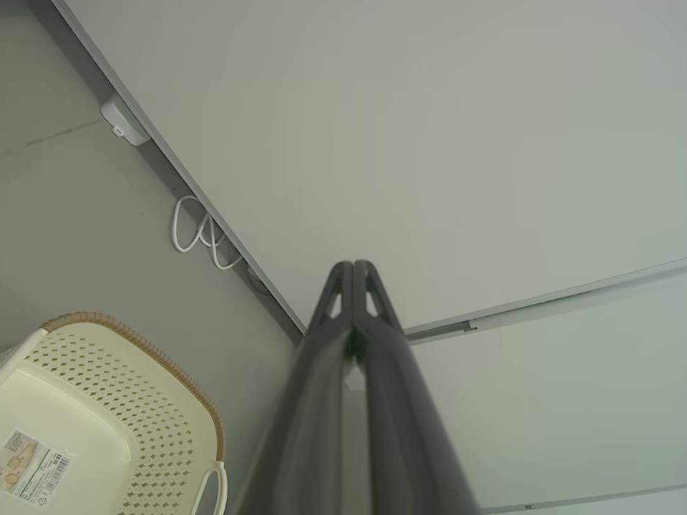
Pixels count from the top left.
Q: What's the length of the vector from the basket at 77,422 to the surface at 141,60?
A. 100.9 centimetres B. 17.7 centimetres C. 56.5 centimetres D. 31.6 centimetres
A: C. 56.5 centimetres
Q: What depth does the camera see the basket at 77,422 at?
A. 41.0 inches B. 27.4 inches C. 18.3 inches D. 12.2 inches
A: C. 18.3 inches
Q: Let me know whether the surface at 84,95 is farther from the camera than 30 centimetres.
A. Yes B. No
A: A. Yes
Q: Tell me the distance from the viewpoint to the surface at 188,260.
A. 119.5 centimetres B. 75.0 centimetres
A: B. 75.0 centimetres
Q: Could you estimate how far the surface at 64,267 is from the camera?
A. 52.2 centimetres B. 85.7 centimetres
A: A. 52.2 centimetres
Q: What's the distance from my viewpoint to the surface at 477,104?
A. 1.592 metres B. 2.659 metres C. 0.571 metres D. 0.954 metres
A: C. 0.571 metres
